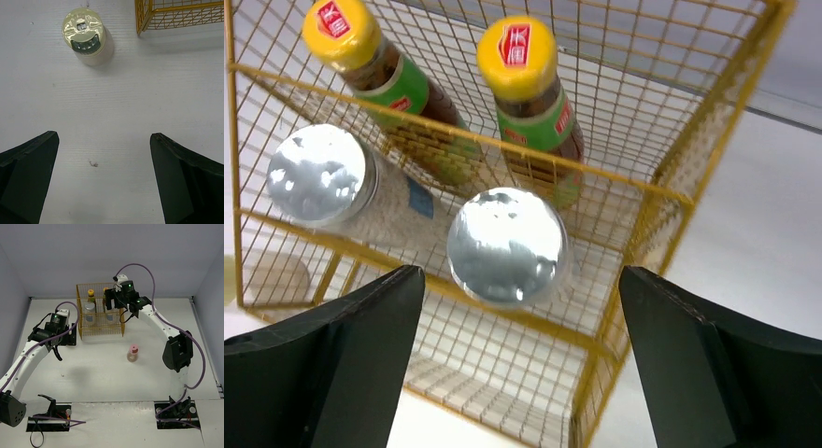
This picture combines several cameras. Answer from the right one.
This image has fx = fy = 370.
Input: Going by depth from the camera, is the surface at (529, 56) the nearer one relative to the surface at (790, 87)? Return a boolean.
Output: True
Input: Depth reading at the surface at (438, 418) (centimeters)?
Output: 34.0
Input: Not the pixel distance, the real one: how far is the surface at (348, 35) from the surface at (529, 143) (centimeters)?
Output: 9.6
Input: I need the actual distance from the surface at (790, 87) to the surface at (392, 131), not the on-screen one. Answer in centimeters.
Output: 37.5
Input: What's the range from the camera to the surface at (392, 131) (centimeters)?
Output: 22.3
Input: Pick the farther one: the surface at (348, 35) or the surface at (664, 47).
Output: surface at (664, 47)
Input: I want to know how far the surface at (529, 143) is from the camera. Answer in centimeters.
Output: 19.3
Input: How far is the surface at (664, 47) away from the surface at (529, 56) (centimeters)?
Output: 30.0
